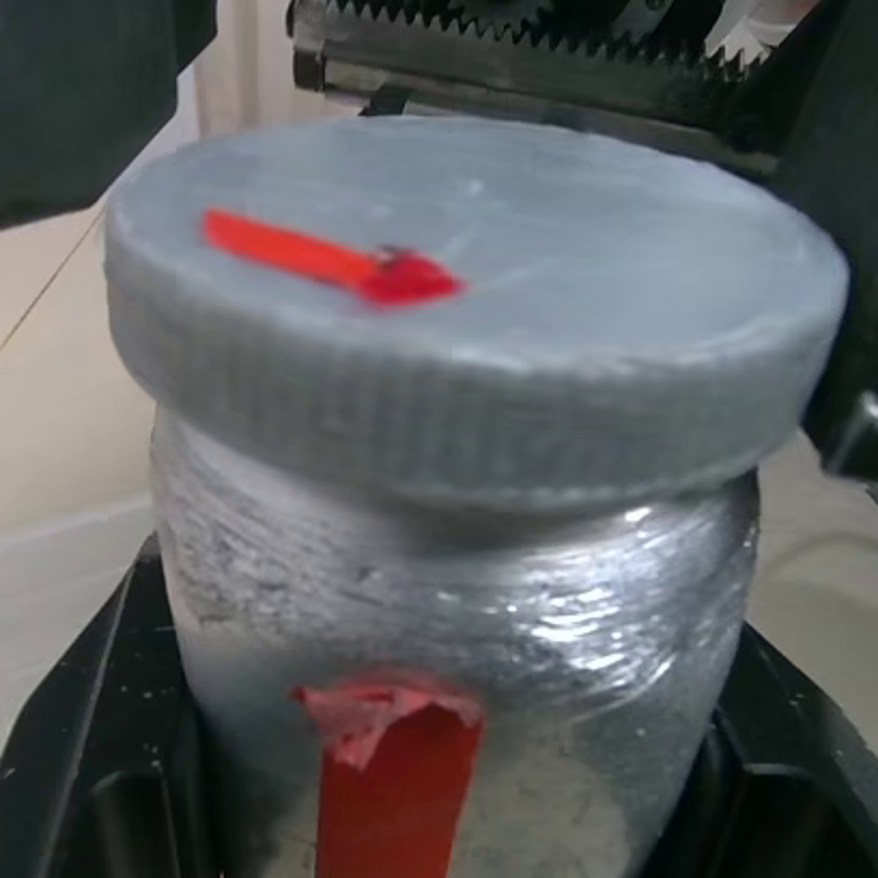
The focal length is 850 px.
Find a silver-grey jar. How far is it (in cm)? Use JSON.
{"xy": [551, 569], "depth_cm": 5.1}
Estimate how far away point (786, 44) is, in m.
0.09
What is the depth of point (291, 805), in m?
0.06
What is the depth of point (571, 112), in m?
0.10
